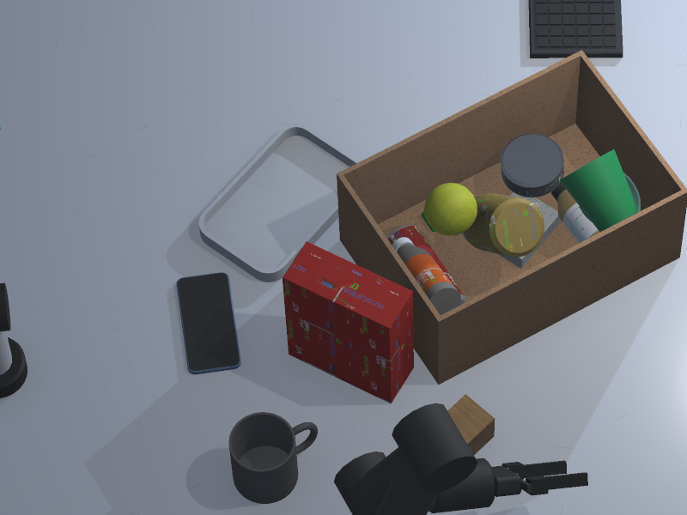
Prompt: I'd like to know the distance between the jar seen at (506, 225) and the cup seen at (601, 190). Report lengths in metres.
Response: 0.13

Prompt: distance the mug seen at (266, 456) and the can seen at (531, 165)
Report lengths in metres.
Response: 0.53

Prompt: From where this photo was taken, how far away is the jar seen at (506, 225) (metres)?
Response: 4.09

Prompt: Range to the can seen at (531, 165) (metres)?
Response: 4.21

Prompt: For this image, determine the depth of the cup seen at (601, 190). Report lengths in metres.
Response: 4.09

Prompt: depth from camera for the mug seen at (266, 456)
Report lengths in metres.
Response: 4.09

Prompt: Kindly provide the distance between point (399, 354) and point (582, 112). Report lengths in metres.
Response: 0.48

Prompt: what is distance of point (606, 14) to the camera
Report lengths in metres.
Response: 4.42

